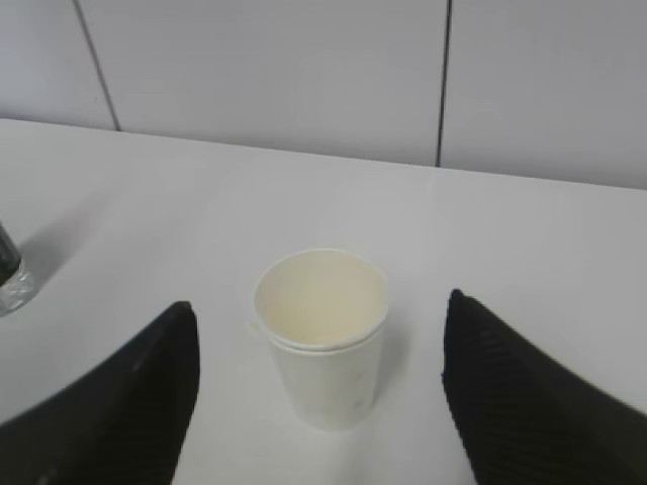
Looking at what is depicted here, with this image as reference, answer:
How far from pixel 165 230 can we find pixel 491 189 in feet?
1.032

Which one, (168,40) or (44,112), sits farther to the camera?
(44,112)

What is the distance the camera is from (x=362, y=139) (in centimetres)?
55.3

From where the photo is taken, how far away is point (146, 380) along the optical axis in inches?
3.45

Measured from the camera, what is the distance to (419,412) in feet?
0.991

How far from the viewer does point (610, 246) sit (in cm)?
40.9

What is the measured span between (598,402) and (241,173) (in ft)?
1.602

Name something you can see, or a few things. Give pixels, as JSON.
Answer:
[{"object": "paper cup", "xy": [320, 337]}]

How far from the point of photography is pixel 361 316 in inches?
11.43

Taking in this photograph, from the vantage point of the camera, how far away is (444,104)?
1.646ft

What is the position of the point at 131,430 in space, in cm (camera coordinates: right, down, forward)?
(-3.1, 3.3, 8.0)

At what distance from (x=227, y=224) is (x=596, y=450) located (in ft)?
1.380

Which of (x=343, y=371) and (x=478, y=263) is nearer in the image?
(x=343, y=371)

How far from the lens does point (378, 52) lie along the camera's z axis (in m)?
0.490

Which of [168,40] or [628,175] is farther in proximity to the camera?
[168,40]

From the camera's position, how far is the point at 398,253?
0.420 metres

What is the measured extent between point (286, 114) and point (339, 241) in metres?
0.198

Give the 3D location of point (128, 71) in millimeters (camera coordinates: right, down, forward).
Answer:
(-235, -183, 595)
